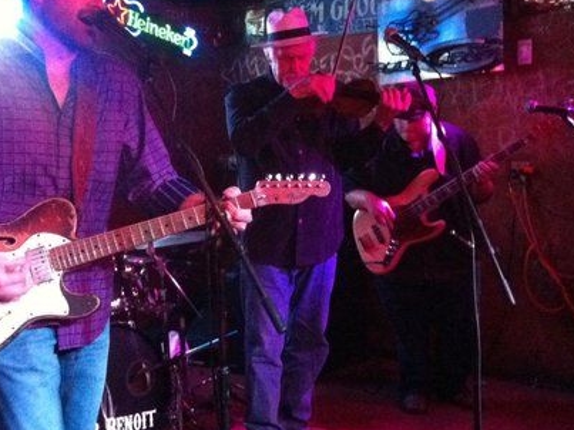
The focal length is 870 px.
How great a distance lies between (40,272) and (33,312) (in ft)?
0.41

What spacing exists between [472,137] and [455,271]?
90cm

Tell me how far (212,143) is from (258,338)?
3719mm

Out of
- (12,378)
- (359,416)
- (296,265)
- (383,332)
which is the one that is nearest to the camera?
(12,378)

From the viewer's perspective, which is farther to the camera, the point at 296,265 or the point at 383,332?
the point at 383,332

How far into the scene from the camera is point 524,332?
640 cm

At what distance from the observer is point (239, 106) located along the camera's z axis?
436 cm

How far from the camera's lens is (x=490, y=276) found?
6.50m

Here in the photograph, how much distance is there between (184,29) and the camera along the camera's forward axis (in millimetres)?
7434

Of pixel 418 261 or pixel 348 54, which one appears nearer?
pixel 418 261

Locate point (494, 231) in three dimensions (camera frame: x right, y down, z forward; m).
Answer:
(1.51, 0.12, 6.45)

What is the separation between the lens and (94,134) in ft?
8.90

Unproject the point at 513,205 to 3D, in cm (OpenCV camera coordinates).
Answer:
(162, -7, 635)

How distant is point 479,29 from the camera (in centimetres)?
628

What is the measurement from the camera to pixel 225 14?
787cm

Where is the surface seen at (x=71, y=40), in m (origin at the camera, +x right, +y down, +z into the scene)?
(-0.66, -0.54, 2.65)

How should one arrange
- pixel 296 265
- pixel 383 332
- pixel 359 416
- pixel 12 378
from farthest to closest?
1. pixel 383 332
2. pixel 359 416
3. pixel 296 265
4. pixel 12 378

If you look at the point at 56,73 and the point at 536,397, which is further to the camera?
the point at 536,397

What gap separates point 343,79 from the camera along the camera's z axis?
23.6 feet

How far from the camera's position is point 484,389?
631cm

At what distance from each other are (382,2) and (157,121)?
6.62ft

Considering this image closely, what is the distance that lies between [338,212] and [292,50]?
2.95ft

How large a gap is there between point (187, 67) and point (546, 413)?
4148mm
